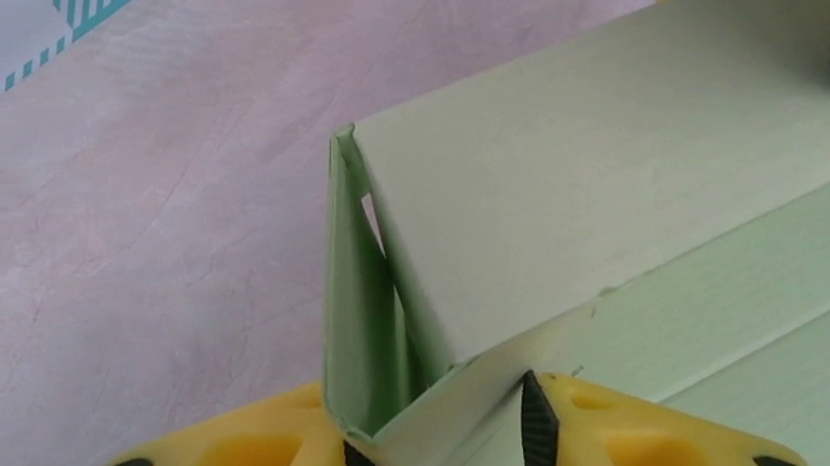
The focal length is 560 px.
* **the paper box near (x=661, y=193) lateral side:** right
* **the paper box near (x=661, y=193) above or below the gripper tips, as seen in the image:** above
